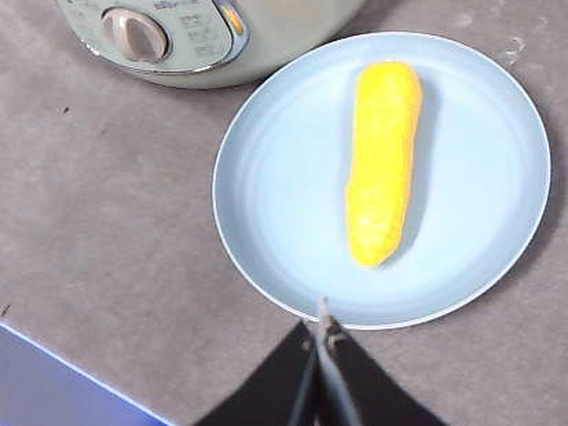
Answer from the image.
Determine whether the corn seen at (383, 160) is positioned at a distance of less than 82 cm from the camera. yes
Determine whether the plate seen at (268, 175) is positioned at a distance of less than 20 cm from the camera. no
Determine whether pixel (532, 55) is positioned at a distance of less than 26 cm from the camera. no
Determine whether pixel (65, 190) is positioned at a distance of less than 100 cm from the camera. yes
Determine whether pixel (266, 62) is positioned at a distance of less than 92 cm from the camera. yes
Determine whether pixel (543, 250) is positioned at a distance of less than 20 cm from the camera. no
